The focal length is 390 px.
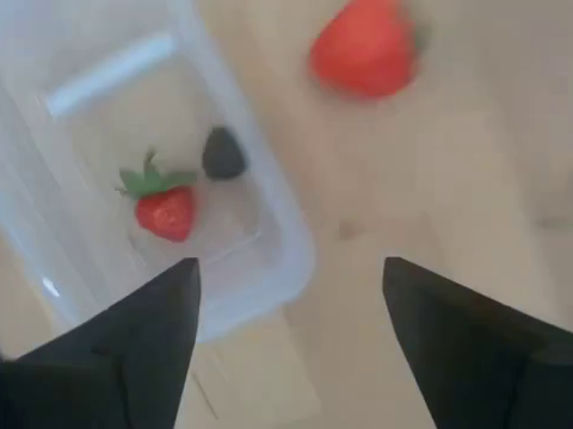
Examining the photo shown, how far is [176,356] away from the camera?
8.4 cm

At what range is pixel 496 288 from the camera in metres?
0.216

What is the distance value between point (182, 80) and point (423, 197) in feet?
0.465

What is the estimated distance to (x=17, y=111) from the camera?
0.211 m

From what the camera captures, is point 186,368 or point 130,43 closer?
point 186,368

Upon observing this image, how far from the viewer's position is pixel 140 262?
22.2 centimetres

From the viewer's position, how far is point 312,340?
22.6 centimetres

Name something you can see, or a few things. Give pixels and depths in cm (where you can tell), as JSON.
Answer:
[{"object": "clear tupperware", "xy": [24, 130]}, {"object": "dark berry", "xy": [223, 153], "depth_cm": 19.6}]

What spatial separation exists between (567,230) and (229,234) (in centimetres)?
17.8

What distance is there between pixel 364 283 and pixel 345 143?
0.253 feet

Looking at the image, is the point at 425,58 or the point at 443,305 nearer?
the point at 443,305

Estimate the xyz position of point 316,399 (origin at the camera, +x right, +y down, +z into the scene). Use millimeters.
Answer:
(18, 110, 232)

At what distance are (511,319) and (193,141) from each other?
175 mm

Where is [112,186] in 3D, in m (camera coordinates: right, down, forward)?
(-0.099, -0.016, 0.216)

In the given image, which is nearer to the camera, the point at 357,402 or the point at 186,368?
the point at 186,368

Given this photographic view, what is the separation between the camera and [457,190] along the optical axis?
8.18 inches

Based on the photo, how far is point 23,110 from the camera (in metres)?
0.210

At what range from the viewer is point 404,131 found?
20.4cm
